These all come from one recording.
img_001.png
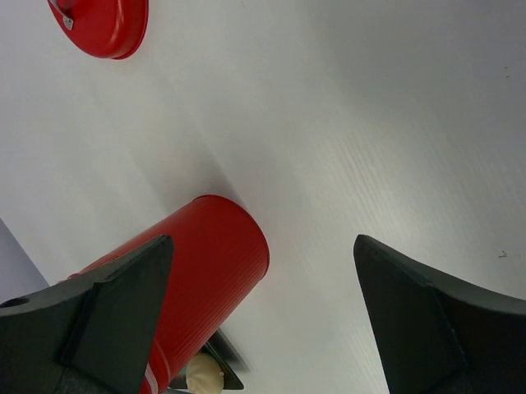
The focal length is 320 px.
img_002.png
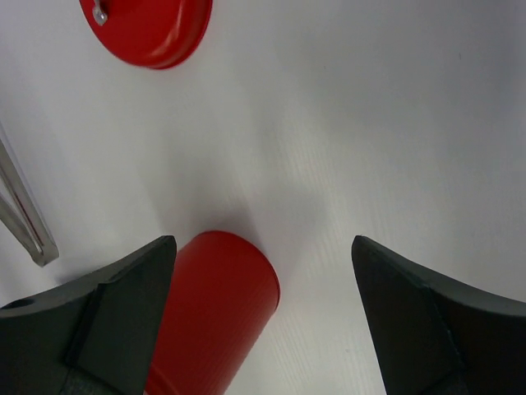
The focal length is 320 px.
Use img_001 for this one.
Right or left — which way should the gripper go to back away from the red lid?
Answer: Right
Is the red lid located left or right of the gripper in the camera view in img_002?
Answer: Left
